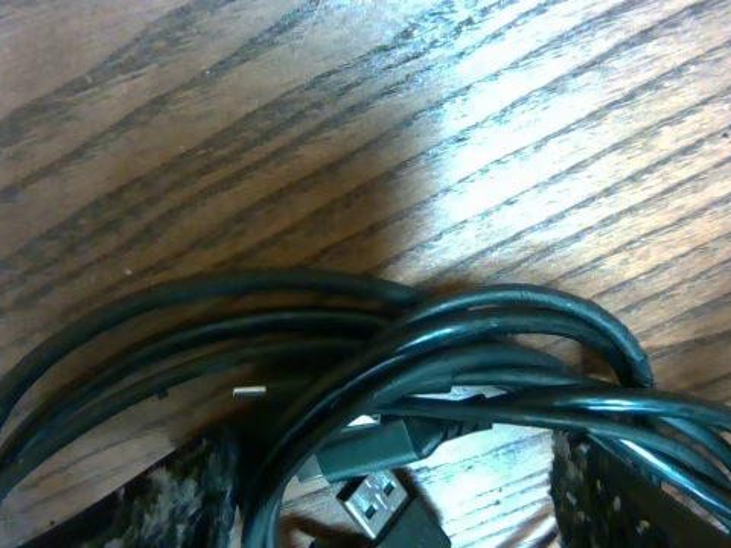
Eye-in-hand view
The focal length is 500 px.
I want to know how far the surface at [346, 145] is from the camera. About 9.1 centimeters.
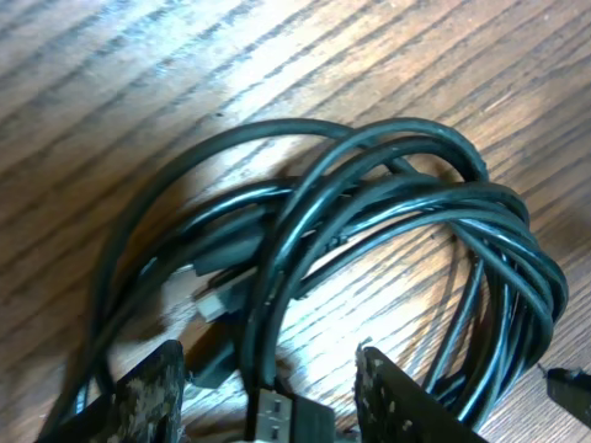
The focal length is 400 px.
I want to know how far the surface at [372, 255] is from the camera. About 12.4 centimeters.
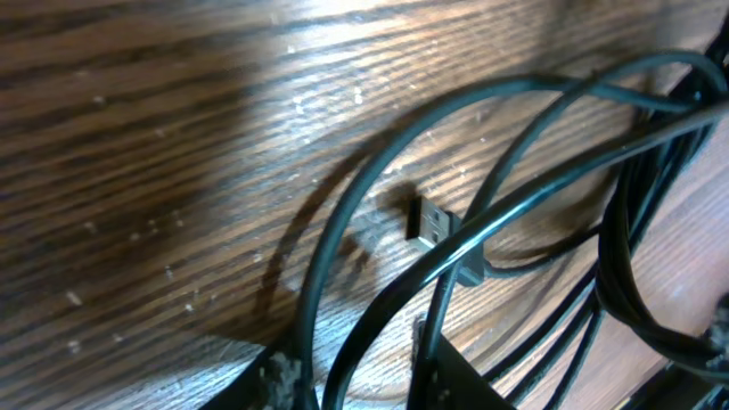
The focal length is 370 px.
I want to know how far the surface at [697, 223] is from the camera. About 20.4 centimeters.
